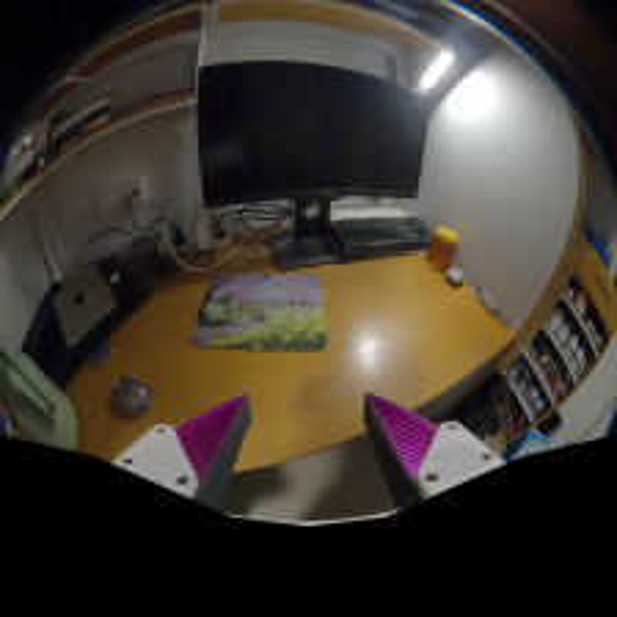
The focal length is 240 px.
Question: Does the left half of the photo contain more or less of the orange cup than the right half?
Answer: Less

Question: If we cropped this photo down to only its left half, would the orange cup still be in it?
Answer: No

